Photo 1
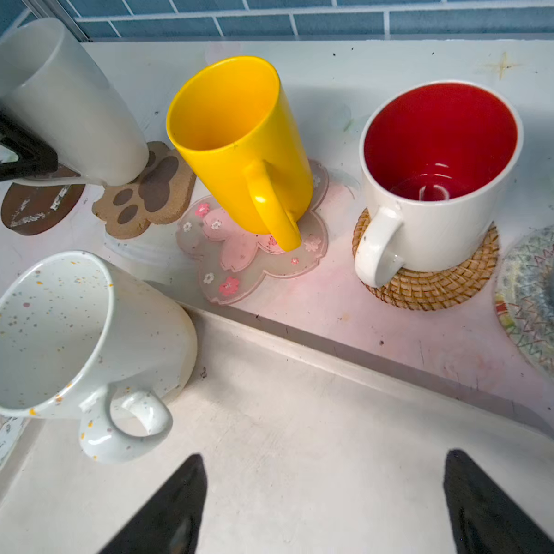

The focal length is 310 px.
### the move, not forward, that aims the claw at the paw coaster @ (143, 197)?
19.2 centimeters left, 1.9 centimeters up

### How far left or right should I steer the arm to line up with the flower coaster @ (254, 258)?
5.9 centimeters left

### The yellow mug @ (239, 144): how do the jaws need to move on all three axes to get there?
4.9 centimeters left, 7.6 centimeters up, 14.2 centimeters forward

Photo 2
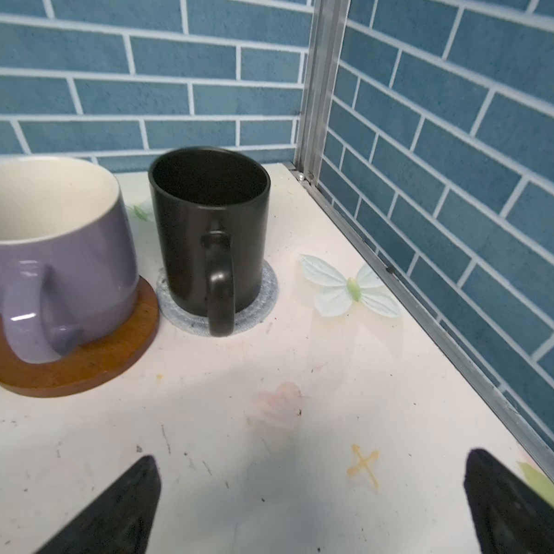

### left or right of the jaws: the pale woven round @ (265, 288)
left

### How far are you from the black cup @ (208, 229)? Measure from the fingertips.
14.9 centimeters

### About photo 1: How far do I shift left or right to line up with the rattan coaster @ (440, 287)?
8.8 centimeters right

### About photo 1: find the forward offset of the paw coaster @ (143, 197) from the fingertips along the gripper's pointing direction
27.9 centimeters

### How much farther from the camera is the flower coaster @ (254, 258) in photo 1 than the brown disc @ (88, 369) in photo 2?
7.2 centimeters

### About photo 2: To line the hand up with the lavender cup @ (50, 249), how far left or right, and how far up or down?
13.2 centimeters left, 3.3 centimeters up

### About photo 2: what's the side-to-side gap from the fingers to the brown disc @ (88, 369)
14.5 centimeters left

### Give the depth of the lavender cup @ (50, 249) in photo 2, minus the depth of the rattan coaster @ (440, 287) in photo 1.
-6.7 centimeters

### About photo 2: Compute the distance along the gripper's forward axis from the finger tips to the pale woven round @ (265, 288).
19.6 centimeters

